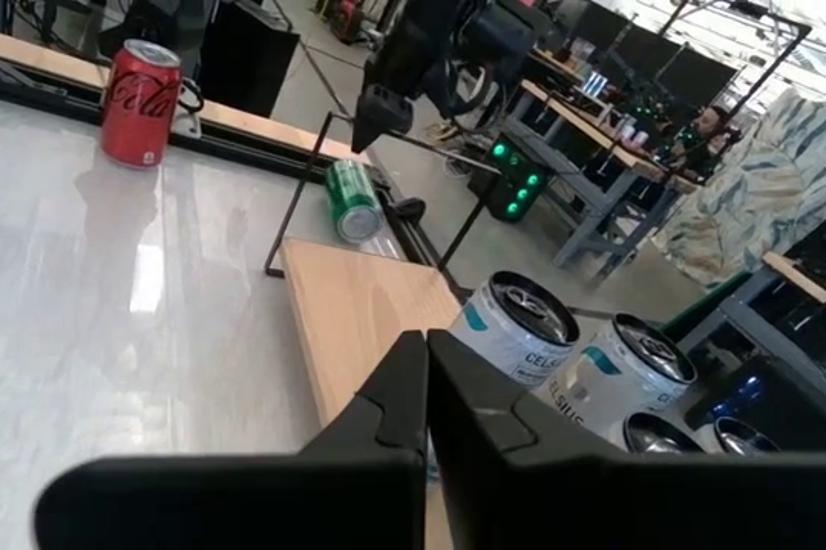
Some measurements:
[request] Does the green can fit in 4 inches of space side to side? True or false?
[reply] True
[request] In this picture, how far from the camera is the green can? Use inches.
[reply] 24.9 inches or so.
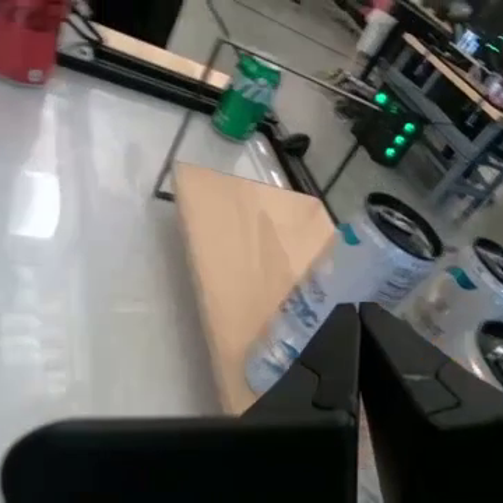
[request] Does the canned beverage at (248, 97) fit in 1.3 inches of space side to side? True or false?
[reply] False
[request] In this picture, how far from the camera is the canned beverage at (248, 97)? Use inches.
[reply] 24.8 inches or so.
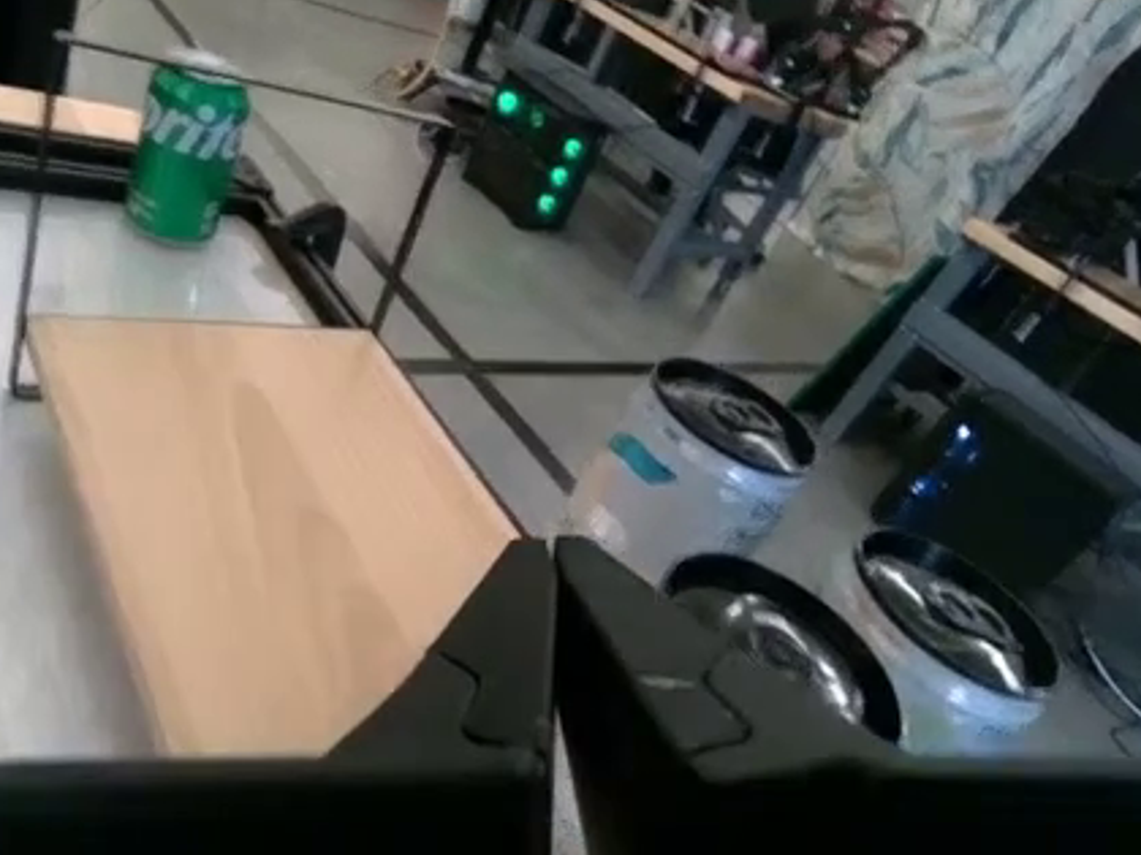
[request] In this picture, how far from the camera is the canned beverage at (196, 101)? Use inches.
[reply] 22.3 inches or so.
